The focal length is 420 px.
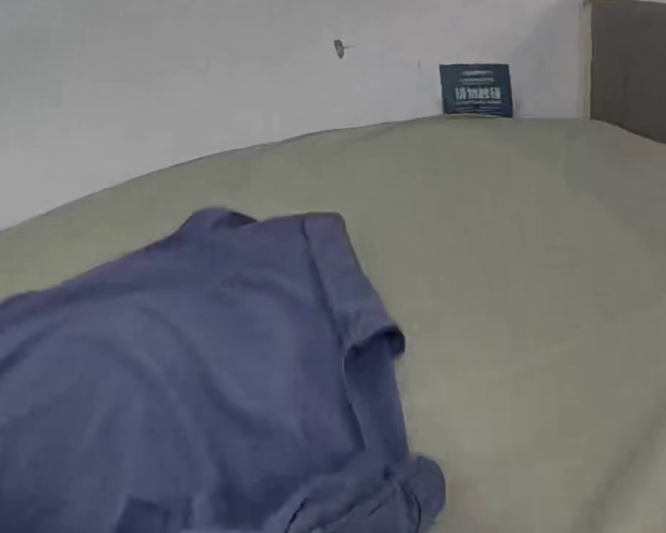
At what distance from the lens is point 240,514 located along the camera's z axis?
181mm

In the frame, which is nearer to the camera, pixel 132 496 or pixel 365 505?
pixel 365 505

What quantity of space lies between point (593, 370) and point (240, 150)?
818 millimetres

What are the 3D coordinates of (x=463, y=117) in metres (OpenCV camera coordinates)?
(0.293, -0.348, 0.907)

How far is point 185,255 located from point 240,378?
0.589 feet

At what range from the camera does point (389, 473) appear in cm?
18.4

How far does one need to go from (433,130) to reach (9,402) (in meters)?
0.79

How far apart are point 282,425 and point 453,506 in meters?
0.11

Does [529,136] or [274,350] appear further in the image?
[529,136]

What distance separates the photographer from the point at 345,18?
0.86 m

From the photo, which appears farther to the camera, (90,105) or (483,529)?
(90,105)

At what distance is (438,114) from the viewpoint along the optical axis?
978 millimetres

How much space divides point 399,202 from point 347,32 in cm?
59.2

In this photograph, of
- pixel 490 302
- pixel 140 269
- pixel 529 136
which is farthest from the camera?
pixel 529 136

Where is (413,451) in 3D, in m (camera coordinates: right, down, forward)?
(0.048, 0.102, 0.218)

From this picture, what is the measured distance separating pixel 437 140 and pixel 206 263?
50.1 centimetres

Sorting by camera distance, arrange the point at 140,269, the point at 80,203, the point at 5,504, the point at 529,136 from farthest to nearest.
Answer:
the point at 80,203 → the point at 529,136 → the point at 140,269 → the point at 5,504

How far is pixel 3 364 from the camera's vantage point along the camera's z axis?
0.33 metres

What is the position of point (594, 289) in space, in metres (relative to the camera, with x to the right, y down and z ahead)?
(0.221, 0.007, 0.315)

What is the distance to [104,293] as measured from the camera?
0.40 meters

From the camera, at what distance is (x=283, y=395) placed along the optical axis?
253 millimetres

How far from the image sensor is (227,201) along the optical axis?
60.7cm

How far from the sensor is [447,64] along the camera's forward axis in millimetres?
920
